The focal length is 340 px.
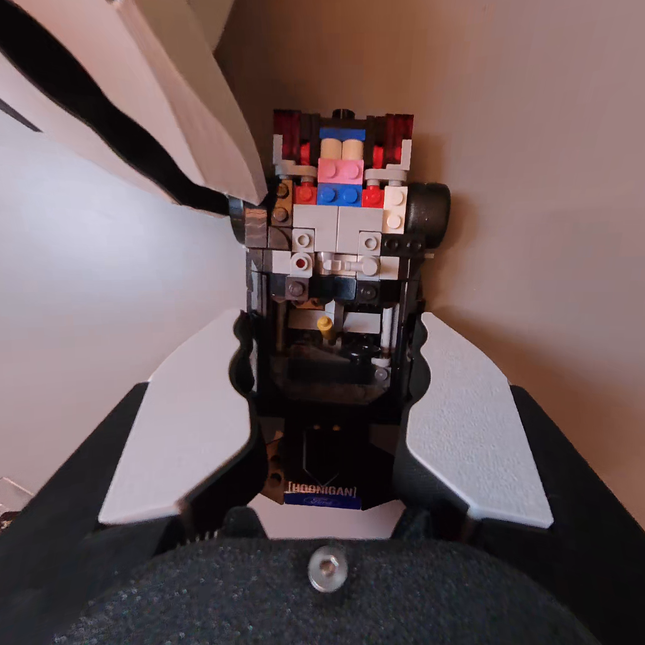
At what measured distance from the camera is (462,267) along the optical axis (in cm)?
14.5

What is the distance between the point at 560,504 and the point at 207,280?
14.5 centimetres

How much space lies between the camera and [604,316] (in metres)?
0.144

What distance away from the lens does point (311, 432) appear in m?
0.131

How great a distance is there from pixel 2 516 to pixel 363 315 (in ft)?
0.660

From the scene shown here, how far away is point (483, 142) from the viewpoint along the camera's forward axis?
0.137m

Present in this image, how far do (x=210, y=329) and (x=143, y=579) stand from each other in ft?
0.242

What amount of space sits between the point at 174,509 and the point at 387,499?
0.319ft

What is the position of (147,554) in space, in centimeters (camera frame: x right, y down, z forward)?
(-2.8, 3.7, 5.3)

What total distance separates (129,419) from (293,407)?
0.208ft

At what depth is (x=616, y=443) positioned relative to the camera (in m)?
0.152

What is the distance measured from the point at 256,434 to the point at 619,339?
0.165 m

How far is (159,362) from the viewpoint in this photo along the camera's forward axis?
0.535ft

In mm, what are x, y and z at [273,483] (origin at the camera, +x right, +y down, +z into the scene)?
(-20, 66, 134)

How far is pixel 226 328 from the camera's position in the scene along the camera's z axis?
111 mm

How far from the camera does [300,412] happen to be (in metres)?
0.130

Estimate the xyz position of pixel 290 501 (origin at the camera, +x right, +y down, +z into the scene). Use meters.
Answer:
(-0.013, 0.073, 0.132)

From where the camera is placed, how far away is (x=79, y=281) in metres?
0.159
